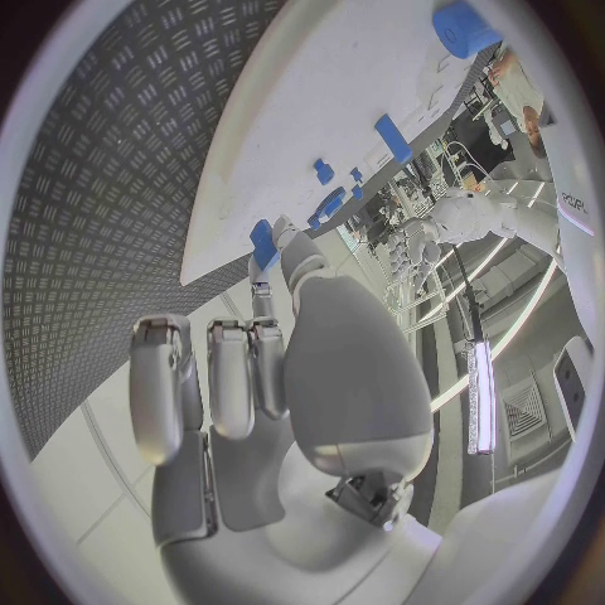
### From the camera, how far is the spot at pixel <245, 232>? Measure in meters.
That's 0.173 meters.

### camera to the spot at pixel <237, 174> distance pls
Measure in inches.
Looks like 3.1 inches.

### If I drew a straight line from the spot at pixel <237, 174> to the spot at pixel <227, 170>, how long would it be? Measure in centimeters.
Somewhere around 0.6 centimeters.

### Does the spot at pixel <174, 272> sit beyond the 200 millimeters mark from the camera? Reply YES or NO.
NO.

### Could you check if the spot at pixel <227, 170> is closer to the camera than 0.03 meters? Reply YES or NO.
NO.

